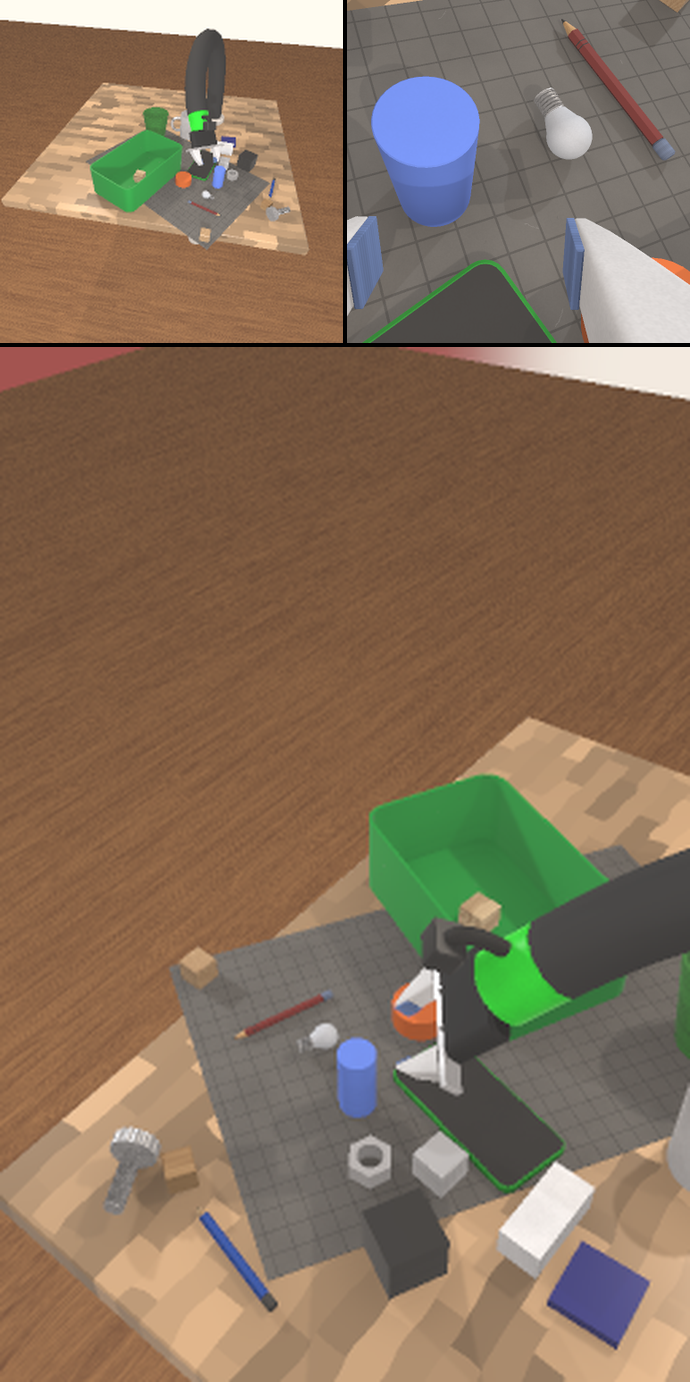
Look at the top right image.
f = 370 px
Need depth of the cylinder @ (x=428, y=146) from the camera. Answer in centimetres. Around 10.8 centimetres.
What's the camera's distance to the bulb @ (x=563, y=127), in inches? Around 6.7 inches.
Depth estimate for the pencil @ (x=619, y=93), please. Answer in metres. Around 0.201 metres.
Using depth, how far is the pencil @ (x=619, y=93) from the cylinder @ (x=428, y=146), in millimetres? Around 128 millimetres.
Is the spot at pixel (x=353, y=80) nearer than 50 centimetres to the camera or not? Yes.
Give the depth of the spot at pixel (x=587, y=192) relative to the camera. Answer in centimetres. Around 18.2 centimetres.
